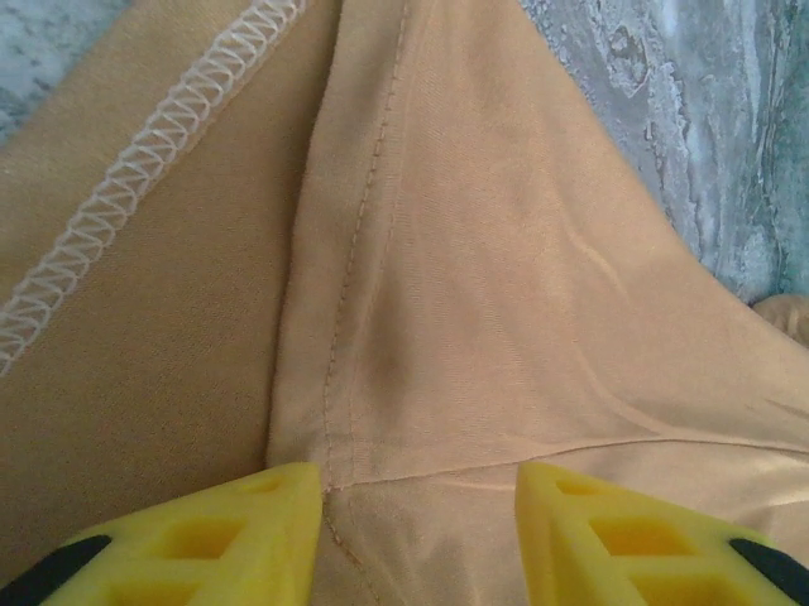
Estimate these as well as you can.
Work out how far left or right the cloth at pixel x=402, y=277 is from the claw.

0.3 cm left

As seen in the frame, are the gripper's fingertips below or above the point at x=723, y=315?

Below

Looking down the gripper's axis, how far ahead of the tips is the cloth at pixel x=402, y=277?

About 2.7 cm

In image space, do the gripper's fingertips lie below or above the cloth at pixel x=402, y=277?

Below

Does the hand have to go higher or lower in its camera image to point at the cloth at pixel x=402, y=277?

Up

